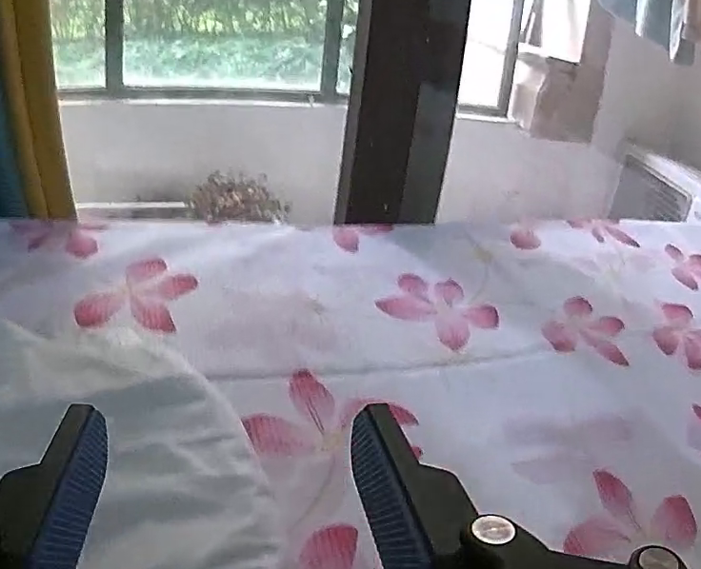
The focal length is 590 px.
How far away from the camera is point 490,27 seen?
1.958 m

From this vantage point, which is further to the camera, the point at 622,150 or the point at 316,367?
the point at 622,150

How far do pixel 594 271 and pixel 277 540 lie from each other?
46.2 cm

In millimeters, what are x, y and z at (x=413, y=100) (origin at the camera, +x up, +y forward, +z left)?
(187, 587, -70)

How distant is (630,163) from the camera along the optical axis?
2.146 m

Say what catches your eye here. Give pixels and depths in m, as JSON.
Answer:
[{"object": "pink-flowered cloth", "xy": [523, 345], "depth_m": 0.445}, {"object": "white garment", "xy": [160, 513], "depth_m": 0.209}]

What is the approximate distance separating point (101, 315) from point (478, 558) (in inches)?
14.54

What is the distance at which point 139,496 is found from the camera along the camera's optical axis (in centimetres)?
21.2

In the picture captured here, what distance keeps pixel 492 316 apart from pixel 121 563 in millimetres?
358

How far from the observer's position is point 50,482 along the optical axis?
8.3 cm

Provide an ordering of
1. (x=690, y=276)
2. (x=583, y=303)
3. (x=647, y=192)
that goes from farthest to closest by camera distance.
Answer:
(x=647, y=192) > (x=690, y=276) > (x=583, y=303)

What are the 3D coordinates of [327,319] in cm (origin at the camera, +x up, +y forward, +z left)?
(-2.6, 43.7, 1.7)

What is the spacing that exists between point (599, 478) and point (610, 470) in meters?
0.012

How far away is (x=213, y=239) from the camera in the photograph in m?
0.514

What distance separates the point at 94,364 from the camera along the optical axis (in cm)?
26.2

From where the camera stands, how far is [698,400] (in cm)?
40.5

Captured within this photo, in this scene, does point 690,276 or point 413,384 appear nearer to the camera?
point 413,384

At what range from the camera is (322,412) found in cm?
35.1
